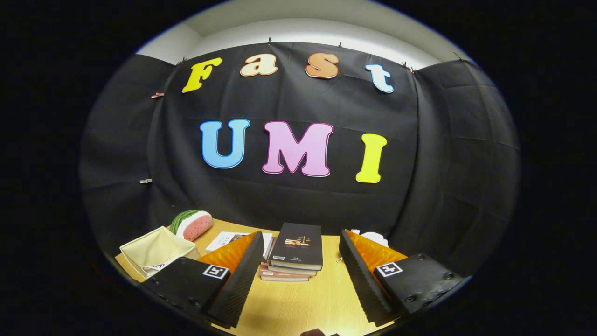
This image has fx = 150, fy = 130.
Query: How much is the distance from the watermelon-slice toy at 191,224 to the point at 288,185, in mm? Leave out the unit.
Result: 560
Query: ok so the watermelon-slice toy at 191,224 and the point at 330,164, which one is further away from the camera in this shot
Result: point at 330,164
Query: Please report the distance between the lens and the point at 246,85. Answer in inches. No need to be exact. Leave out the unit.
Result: 29
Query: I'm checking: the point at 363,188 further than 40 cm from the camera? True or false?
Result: true
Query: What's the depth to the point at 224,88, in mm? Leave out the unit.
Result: 726
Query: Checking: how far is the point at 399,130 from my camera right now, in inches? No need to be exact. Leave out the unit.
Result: 31
